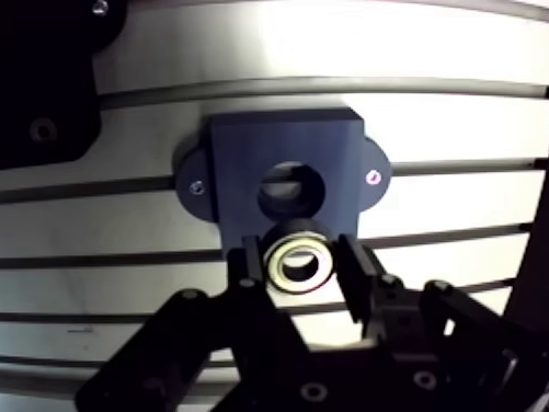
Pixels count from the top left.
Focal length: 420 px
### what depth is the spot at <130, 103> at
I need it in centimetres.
21.2 cm

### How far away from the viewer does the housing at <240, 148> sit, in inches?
7.8 in

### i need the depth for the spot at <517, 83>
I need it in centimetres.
22.8 cm

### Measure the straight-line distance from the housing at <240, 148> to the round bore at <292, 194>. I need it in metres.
0.048 m

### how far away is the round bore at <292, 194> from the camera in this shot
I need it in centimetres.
23.3 cm

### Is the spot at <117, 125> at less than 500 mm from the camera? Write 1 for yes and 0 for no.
1

